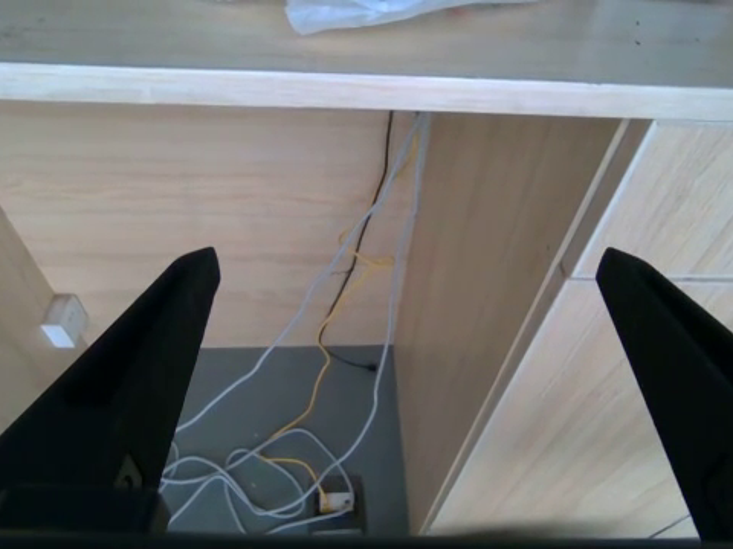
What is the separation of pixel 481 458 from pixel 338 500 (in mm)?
519

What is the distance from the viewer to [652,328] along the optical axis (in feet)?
0.346

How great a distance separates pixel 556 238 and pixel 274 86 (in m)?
0.231

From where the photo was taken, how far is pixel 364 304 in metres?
1.100

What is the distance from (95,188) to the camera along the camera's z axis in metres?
0.858

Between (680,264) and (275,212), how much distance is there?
678 mm

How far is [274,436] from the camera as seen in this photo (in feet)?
3.510

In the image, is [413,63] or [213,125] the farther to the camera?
[213,125]

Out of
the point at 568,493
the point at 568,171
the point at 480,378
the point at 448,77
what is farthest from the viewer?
the point at 568,493

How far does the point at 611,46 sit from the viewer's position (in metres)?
0.258

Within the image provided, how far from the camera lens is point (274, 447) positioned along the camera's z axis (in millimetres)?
1059

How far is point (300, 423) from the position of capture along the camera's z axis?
3.579 feet

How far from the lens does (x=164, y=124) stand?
2.552 ft

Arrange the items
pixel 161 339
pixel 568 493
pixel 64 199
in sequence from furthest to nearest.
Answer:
pixel 64 199 > pixel 568 493 > pixel 161 339

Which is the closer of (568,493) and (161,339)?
(161,339)

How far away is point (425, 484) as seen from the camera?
2.698ft

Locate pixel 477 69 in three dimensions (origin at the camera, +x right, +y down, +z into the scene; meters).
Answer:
(0.054, -0.099, 0.243)

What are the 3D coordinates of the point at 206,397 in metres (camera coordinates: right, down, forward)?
(-0.360, 0.280, 1.120)

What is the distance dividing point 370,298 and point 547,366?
66.5 cm

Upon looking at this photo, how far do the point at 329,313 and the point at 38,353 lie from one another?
57.7cm

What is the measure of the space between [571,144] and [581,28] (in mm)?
86

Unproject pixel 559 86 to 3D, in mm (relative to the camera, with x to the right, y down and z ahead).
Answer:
(95, -92, 245)

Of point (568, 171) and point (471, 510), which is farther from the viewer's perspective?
point (471, 510)
